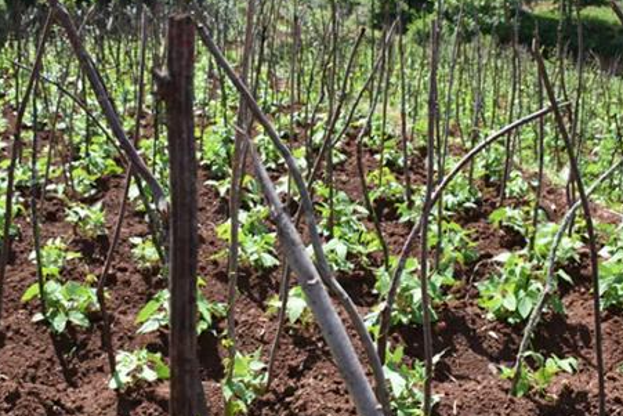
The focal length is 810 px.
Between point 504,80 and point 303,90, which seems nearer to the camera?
point 303,90

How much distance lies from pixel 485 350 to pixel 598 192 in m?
3.34

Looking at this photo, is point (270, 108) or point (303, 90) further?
point (303, 90)

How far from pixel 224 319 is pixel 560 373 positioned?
1.36 metres

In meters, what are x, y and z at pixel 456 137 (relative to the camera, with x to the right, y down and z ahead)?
(1.39, -0.68, 7.74)

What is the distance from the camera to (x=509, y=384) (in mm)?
2946

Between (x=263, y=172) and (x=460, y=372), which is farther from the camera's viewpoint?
(x=460, y=372)

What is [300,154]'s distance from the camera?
554 centimetres

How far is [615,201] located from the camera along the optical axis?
582 cm

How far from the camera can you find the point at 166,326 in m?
3.22

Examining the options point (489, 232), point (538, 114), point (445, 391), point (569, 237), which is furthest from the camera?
point (489, 232)

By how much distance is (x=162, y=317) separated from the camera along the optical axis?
2965mm

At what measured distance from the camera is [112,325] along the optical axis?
3.35 metres

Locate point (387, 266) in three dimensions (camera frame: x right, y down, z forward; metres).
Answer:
(0.33, 0.25, 3.52)

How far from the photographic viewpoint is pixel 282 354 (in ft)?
10.3

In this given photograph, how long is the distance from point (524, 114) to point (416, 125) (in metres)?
2.17

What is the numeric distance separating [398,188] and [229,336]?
2.63m

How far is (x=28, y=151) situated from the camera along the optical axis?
5992mm

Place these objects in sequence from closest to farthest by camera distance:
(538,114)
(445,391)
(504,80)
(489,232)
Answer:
(538,114)
(445,391)
(489,232)
(504,80)

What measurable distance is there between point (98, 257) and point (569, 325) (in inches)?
88.9

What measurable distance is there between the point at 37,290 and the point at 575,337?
7.10ft

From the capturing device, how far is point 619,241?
386 cm

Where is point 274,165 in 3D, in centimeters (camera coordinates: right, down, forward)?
(-25, -29, 547)
